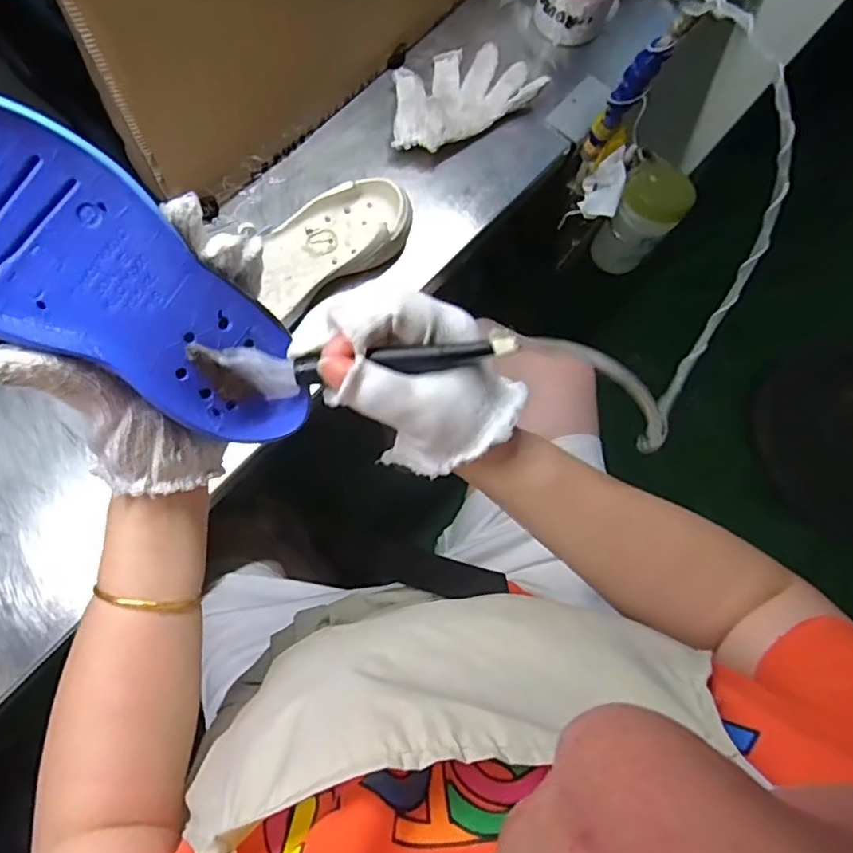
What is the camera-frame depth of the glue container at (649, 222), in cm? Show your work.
Edges: (676, 167), (601, 270)
Actual span across the line of sight ≈ 16.0 cm
Span in the image = √((676 - 601)² + (270 - 167)²) = 127 px
Focal length ≈ 600 px
Distance from the camera = focal length × actual span / span in the image = 600 × 16.0 / 127 = 75.6 cm
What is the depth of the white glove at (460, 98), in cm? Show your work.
Edges: (392, 131), (549, 76)
Actual span across the line of sight ≈ 18.2 cm
Span in the image = √((549 - 392)² + (131 - 76)²) = 166 px
Distance from the camera = focal length × actual span / span in the image = 600 × 18.2 / 166 = 65.8 cm
